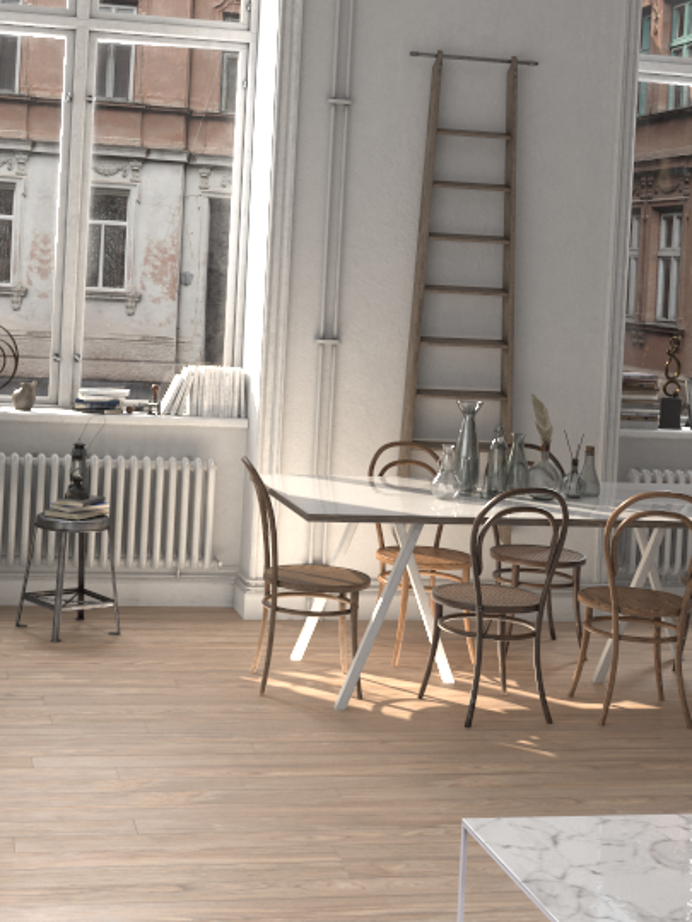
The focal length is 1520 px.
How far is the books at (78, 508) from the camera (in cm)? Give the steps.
Edge pixels: (49, 508), (109, 510)
Real size ≈ 27.6 cm
Apparent size = √((109 - 49)² + (510 - 508)²) = 60 px
Distance from the camera = focal length · real size / apparent size = 1520 · 27.6 / 60 = 699.2 cm
